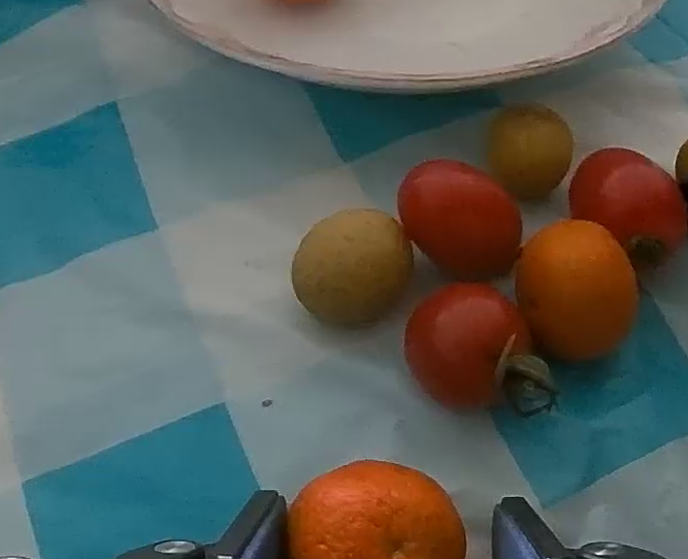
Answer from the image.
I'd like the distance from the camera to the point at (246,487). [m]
0.171 m
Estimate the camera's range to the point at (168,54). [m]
0.248 m
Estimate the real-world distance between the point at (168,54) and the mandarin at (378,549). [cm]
18.2 cm
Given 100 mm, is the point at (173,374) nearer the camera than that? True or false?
false
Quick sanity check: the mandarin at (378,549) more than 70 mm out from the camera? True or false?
true
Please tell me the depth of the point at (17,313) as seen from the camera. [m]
0.198 m
